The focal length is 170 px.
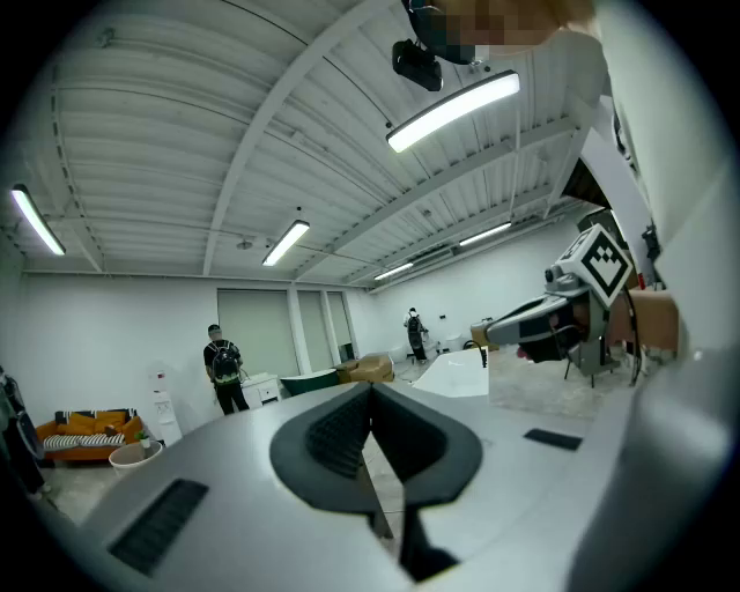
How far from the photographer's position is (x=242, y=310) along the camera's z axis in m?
3.296

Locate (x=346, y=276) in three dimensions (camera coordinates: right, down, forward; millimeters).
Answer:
(-800, -622, 5623)

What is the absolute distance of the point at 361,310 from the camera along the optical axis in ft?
20.179

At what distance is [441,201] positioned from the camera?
9.026 ft

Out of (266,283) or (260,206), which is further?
(266,283)

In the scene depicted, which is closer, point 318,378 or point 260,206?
point 260,206

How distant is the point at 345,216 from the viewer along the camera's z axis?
262.9 cm

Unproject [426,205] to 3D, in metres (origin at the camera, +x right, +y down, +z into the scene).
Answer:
(0.966, -1.593, 2.784)

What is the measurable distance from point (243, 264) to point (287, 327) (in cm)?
183.5

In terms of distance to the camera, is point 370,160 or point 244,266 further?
point 244,266

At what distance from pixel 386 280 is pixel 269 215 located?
4.685 metres

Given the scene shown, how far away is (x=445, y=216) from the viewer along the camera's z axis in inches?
129.47

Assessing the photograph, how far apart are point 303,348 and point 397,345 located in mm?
3593

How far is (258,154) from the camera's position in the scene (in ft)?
3.997

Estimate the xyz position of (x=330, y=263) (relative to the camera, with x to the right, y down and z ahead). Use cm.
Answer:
(-101.7, -82.4, 425.3)

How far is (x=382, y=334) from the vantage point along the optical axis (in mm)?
6665

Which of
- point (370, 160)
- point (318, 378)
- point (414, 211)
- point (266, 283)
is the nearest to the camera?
point (370, 160)

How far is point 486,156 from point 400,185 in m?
1.227

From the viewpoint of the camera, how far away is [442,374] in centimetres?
193.6

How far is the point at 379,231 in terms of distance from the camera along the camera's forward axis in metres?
3.384

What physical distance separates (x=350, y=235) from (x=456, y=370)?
268.1cm

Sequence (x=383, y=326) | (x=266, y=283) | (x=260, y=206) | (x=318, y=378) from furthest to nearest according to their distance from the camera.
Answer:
(x=383, y=326) → (x=266, y=283) → (x=318, y=378) → (x=260, y=206)

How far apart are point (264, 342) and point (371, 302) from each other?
411.8cm
